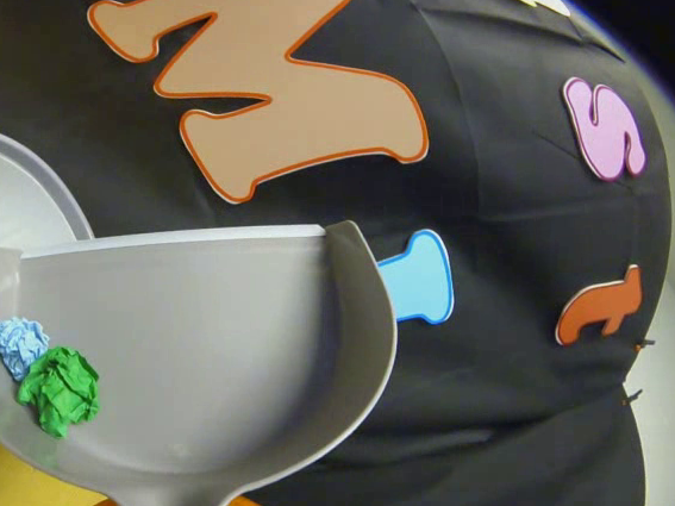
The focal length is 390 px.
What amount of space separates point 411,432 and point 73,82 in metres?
0.86

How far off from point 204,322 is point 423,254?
46.0 cm

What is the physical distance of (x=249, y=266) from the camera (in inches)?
6.84

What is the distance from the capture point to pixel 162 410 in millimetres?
127

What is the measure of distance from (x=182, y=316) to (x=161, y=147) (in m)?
0.39

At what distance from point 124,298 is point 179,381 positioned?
5.0 cm

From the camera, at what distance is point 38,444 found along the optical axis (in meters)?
0.09

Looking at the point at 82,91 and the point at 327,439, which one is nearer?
the point at 327,439

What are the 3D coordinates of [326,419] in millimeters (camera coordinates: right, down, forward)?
(0, 72, 136)

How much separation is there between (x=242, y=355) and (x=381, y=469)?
615mm

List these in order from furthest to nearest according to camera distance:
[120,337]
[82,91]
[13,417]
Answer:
[82,91] → [120,337] → [13,417]

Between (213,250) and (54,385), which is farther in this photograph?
(213,250)

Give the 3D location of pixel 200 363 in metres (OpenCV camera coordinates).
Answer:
(-0.055, 0.052, 0.143)

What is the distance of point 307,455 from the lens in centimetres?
11.2

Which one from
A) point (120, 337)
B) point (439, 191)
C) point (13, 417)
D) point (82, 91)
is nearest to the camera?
point (13, 417)

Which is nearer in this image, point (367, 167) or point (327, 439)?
point (327, 439)

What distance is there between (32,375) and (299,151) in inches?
16.99

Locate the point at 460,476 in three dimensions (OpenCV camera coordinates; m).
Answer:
(0.298, 0.456, 0.622)

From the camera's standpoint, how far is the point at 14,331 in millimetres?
115

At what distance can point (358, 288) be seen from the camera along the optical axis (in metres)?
0.18

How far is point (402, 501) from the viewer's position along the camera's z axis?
0.56 m

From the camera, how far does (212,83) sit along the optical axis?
421 millimetres

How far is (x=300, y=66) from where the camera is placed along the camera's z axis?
1.392ft
